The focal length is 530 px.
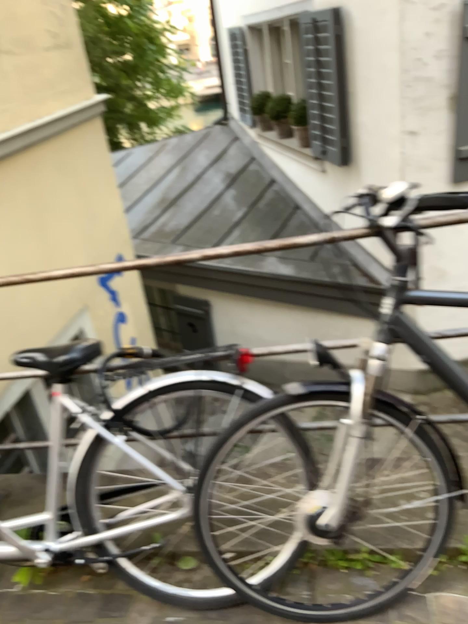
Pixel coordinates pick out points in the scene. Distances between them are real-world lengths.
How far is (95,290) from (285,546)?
2.55m

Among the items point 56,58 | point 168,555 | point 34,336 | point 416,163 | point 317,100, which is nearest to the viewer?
point 168,555

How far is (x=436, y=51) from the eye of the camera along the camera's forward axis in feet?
11.6

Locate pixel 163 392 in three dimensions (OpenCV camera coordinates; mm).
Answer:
(-202, 232, 1484)

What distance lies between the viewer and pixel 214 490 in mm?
1782

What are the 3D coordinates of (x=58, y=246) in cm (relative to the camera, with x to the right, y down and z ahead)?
(-109, -40, 326)

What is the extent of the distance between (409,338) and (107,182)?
314 cm

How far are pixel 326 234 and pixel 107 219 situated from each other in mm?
2945

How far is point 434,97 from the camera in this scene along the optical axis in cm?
365

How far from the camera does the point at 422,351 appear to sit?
1.31 metres

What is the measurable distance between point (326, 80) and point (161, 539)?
388 centimetres

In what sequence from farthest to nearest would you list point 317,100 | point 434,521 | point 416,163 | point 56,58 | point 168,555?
1. point 317,100
2. point 416,163
3. point 56,58
4. point 168,555
5. point 434,521

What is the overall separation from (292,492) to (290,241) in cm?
76

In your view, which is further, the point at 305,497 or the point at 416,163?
the point at 416,163

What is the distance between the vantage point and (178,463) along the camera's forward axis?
1.65 m

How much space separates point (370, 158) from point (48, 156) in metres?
2.46

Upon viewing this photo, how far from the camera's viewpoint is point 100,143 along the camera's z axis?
380cm

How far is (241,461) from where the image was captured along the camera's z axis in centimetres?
201

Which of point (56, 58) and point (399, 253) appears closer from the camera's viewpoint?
point (399, 253)

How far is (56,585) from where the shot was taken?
1.74 metres

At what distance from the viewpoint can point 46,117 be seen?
3.12 metres

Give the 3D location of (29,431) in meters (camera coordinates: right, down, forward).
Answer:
(-1.16, 0.69, 2.98)

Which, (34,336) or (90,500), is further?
(34,336)
